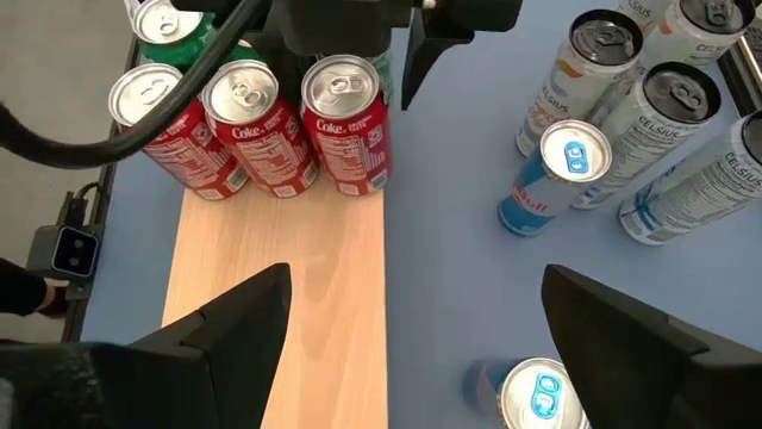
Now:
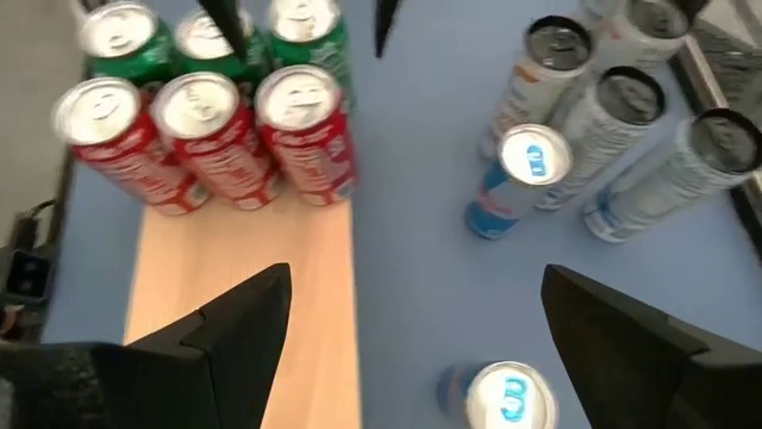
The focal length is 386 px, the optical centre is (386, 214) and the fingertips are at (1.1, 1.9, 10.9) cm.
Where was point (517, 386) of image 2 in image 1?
[551, 383]
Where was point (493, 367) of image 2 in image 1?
[525, 363]
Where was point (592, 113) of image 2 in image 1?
[638, 110]
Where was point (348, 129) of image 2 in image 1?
[386, 120]
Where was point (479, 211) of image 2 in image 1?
[513, 207]
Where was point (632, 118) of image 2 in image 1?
[681, 116]
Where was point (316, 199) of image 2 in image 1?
[351, 189]
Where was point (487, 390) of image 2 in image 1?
[521, 386]
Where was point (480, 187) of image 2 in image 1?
[515, 183]
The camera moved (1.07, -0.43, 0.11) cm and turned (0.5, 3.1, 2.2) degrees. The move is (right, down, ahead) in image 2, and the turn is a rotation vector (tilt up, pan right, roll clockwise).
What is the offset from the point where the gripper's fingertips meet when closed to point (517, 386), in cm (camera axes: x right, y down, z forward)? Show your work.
Match in image 1: (551, 383)
Lens distortion: small
Corrected for the turn = (551, 383) rotated by (-0.5, -3.1, -2.2) degrees = (534, 377)
Shift in x = 534 − 517 = 17 px
Pixels from centre = 534 − 386 = 148 px
Depth = (focal length × move right − pixels from centre × move ahead) / shift = (386 × 1.07 − 148 × 0.11) / 17 = (413.02 − 16.28) / 17 = 396.74 / 17 = 23.3 cm
Right of the camera = (x − centre x) × depth / focal length = (517 − 386) × 23.3 / 386 = 7.9 cm
Down from the camera = (y − centre y) × depth / focal length = (386 − 214) × 23.3 / 386 = 10.4 cm
Offset = (right, down, depth) − fingertips = (7.9, 10.4, 23.3) − (1.1, 1.9, 10.9) = (6.8, 8.5, 12.4) cm
Would the fingertips close on that exact spot? no
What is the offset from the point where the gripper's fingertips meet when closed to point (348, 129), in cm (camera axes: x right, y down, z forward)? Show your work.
Match in image 1: (386, 120)
Lens distortion: small
Corrected for the turn = (386, 120) rotated by (-0.5, -3.1, -2.2) degrees = (362, 124)
Shift in x = 362 − 348 = 14 px
Pixels from centre = 362 − 386 = -24 px
Depth = (focal length × move right − pixels from centre × move ahead) / shift = (386 × 1.07 − (-24) × 0.11) / 14 = (413.02 − (-2.64)) / 14 = 415.66 / 14 = 29.7 cm
Right of the camera = (x − centre x) × depth / focal length = (348 − 386) × 29.7 / 386 = -2.9 cm
Down from the camera = (y − centre y) × depth / focal length = (129 − 214) × 29.7 / 386 = -6.5 cm
Offset = (right, down, depth) − fingertips = (-2.9, -6.5, 29.7) − (1.1, 1.9, 10.9) = (-4.0, -8.4, 18.8) cm
Would the fingertips close on that exact spot? no
